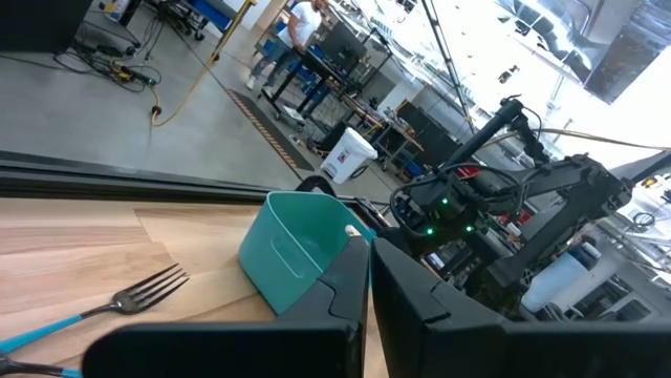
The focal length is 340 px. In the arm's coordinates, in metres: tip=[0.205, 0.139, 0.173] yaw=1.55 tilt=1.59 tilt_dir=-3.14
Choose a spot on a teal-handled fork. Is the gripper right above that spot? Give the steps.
Teal-handled fork: pixel (133, 299)
Where the gripper would land: below the picture
Gap right in the picture ≈ -0.061 m
Gap up in the picture ≈ 0.115 m
Picture right, in the arm's axes = (cos(yaw), sin(yaw)) = (cos(1.55), sin(1.55)) = (0.021, 1.000)
Picture up, in the arm's axes = (-sin(yaw), cos(yaw)) = (-1.000, 0.021)
Move = gap right × picture right + gap up × picture up = -0.061 × (0.021, 1.000) + 0.115 × (-1.000, 0.021) = (-0.116, -0.059) m
New position = tip + move = (0.205, 0.139) + (-0.116, -0.059) = (0.089, 0.080) m
Length of the move = √((-0.116)² + (-0.059)²) = 0.130 m
Lined up (within 0.02 m)? 0.130 ≥ 0.02, so no
